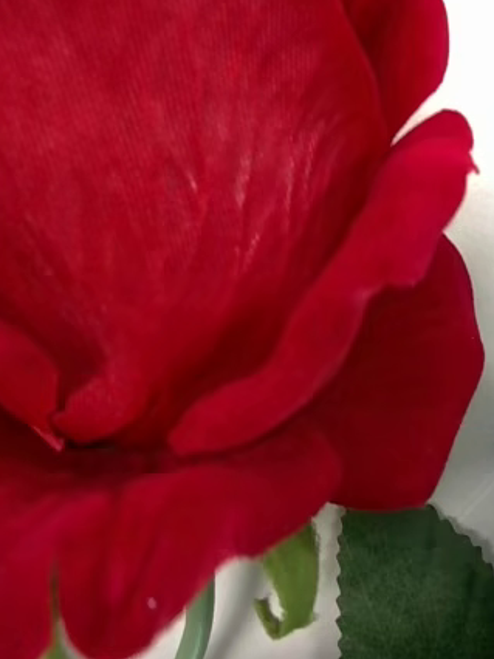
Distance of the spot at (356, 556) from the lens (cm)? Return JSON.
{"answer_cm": 10.8}
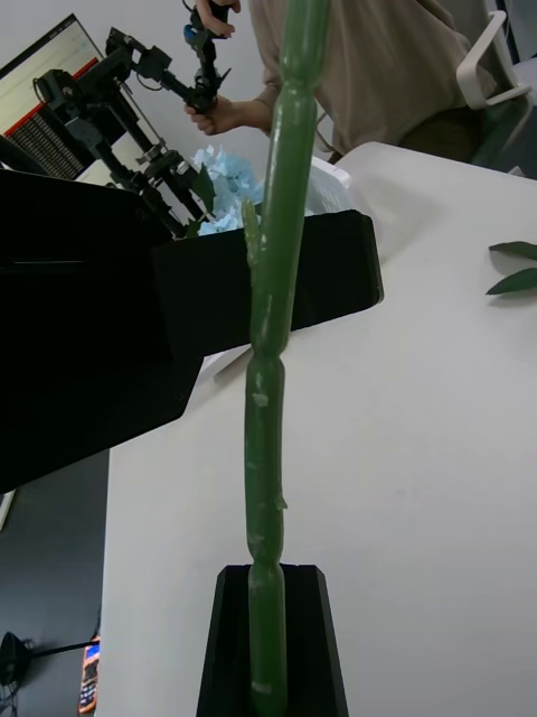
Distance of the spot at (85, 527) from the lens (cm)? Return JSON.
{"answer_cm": 209.0}
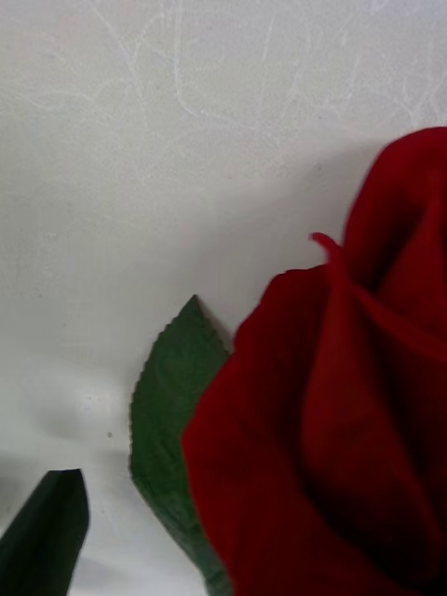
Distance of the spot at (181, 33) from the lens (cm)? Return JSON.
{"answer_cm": 6.8}
